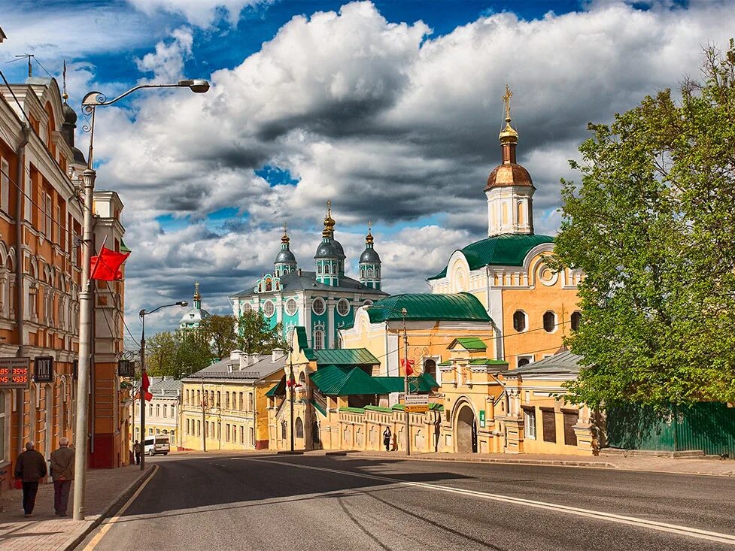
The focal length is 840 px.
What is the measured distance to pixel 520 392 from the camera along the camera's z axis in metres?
34.3

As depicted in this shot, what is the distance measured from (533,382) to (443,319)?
28858 millimetres

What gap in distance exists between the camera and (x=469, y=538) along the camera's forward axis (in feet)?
35.2

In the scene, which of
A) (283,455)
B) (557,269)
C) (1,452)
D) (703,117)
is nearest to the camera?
(1,452)

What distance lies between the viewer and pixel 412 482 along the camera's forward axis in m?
19.0

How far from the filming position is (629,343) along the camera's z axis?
2706 centimetres

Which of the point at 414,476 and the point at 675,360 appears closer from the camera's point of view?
the point at 414,476

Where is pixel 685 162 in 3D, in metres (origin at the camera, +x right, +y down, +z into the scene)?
(9.44, -3.35, 24.82)

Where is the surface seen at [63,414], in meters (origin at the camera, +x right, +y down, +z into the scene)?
(-10.38, 4.76, 28.86)

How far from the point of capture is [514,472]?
2214 centimetres

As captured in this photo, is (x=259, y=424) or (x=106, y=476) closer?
(x=106, y=476)

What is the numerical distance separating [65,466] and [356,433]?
1473 inches

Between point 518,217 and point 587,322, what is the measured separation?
38.8m

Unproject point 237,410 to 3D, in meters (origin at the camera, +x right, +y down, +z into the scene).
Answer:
(-10.87, 11.25, 70.39)

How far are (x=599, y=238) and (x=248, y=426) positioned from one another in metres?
45.1

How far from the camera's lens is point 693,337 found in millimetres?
24542

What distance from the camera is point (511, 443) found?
34.4 metres

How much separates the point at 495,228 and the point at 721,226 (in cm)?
4265

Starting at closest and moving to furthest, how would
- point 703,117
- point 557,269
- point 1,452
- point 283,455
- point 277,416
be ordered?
point 1,452 → point 703,117 → point 557,269 → point 283,455 → point 277,416

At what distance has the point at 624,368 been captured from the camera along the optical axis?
27.3 meters

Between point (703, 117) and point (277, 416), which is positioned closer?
point (703, 117)

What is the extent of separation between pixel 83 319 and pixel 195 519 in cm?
393

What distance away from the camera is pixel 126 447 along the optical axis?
142 feet
